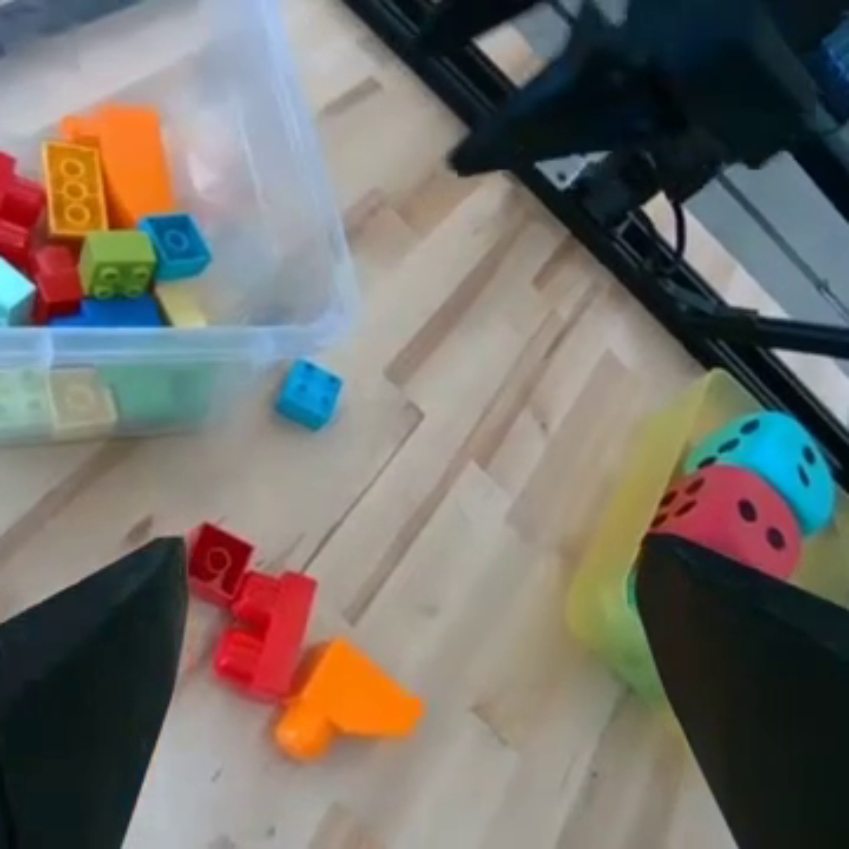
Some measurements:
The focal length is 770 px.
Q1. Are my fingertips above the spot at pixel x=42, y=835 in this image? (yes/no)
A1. Yes.

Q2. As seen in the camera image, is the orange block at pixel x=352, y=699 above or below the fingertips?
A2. Below.

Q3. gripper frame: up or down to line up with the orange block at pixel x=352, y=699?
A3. down

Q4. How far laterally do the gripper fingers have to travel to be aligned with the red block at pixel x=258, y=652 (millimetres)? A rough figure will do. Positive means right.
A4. -58

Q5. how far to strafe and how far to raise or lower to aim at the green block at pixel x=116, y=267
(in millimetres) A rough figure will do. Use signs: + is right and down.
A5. [-132, -1]

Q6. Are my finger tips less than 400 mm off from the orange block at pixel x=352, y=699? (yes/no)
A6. Yes.

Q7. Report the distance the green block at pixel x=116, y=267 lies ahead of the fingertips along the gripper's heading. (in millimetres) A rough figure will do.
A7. 302

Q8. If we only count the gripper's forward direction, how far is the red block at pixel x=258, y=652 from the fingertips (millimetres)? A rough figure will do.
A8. 229

